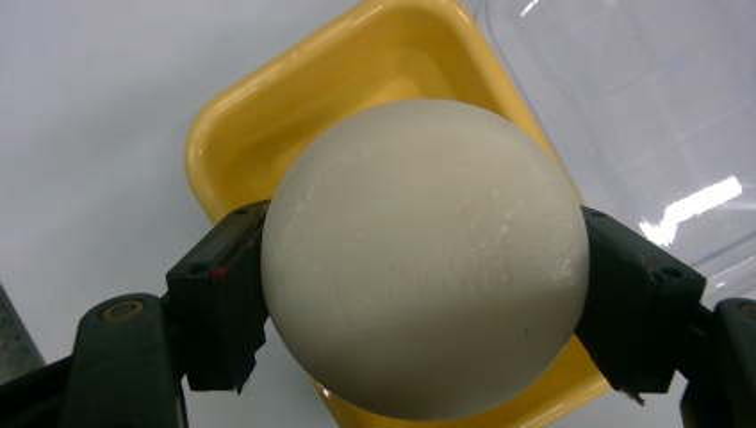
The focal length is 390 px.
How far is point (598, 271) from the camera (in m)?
0.08
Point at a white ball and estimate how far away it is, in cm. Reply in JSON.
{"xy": [427, 241], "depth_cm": 6.8}
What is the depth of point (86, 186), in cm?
15.0
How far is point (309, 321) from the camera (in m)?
0.07
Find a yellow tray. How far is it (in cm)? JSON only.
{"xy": [402, 49], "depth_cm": 12.3}
